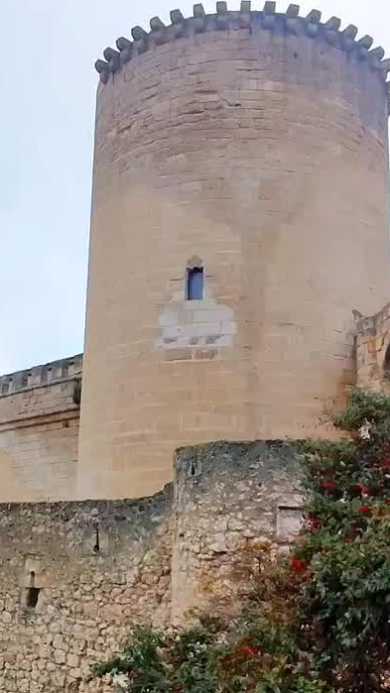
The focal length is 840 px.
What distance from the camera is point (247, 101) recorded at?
41.7 ft

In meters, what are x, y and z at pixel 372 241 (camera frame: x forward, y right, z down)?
(13.18, 2.74, -1.61)

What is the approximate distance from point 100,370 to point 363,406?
7700mm

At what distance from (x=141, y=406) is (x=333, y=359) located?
286 centimetres

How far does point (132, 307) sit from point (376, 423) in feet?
24.3

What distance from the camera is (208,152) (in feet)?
41.4

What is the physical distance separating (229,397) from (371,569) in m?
7.05

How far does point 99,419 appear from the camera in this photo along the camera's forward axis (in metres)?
12.7

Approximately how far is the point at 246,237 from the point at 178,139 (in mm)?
1889

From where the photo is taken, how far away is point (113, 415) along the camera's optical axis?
40.8 feet

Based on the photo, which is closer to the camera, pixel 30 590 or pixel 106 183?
pixel 30 590

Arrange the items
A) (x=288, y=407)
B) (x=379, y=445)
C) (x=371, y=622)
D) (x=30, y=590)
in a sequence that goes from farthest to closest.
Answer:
1. (x=288, y=407)
2. (x=30, y=590)
3. (x=379, y=445)
4. (x=371, y=622)

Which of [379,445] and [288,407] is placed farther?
[288,407]

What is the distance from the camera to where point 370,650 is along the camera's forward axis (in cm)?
476

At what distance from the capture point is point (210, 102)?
12.8 meters

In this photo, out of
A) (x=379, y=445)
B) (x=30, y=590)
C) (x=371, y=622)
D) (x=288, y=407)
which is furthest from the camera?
(x=288, y=407)

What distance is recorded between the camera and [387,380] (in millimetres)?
11589

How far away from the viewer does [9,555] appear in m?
10.4

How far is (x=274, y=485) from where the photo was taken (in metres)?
7.60

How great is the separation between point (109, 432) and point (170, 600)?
4.39m

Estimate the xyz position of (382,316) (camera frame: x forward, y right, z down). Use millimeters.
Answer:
(11880, 2626, -409)

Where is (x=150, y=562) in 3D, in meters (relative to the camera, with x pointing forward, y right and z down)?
(8.73, -0.47, 2.28)

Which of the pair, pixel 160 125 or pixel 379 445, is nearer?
pixel 379 445
